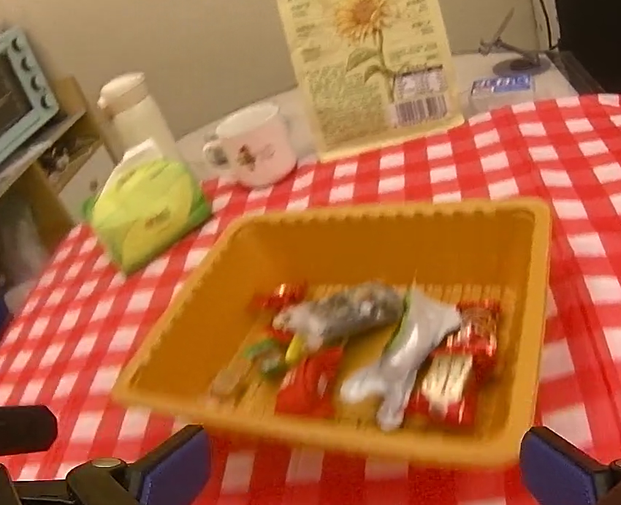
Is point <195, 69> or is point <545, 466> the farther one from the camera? point <195, 69>
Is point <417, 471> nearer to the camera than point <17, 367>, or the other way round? point <417, 471>
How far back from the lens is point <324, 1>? 622 mm
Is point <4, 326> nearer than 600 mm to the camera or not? no
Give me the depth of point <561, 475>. 100 mm
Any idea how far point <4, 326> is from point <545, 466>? 1356 mm
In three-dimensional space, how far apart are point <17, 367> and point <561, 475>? 618 mm
